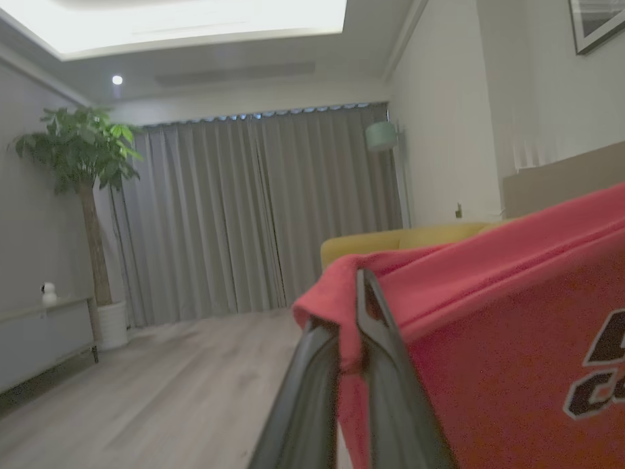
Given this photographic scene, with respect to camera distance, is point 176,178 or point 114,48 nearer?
point 114,48

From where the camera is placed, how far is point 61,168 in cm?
266.2

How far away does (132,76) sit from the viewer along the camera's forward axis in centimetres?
315.3

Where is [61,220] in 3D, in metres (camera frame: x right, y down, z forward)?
(-1.992, -0.104, 2.803)

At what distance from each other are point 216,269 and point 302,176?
1.29m

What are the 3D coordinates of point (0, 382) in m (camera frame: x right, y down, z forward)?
(-1.534, 0.728, 1.669)

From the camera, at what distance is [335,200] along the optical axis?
3.50m

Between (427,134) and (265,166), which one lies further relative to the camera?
(265,166)

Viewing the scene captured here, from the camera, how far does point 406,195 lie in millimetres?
3270

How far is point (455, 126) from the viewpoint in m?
2.04

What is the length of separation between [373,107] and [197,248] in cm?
234.2

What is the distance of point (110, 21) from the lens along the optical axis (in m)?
2.63

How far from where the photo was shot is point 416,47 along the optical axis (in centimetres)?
255.3

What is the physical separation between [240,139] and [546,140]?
109.10 inches

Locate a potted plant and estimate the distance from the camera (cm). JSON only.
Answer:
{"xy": [82, 155], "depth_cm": 266.3}

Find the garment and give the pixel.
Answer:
[523,319]

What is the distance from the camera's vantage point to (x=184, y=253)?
138.04 inches

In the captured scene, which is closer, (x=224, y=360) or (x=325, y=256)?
(x=224, y=360)

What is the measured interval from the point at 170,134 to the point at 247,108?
0.82 metres
